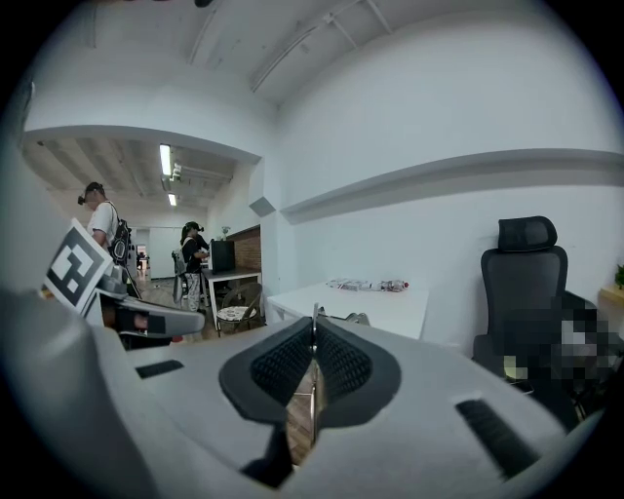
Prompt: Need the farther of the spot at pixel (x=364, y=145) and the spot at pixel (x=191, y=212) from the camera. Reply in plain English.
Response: The farther one is the spot at pixel (x=191, y=212).

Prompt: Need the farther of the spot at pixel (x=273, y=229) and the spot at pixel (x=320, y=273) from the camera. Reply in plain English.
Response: The farther one is the spot at pixel (x=273, y=229).

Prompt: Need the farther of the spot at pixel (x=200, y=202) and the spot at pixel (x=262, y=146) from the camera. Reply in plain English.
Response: The farther one is the spot at pixel (x=200, y=202).

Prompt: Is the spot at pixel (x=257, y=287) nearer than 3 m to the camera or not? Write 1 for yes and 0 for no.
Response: 1

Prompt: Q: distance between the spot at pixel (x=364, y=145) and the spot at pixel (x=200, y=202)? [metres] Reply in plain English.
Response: Roughly 6.23 m in a straight line.

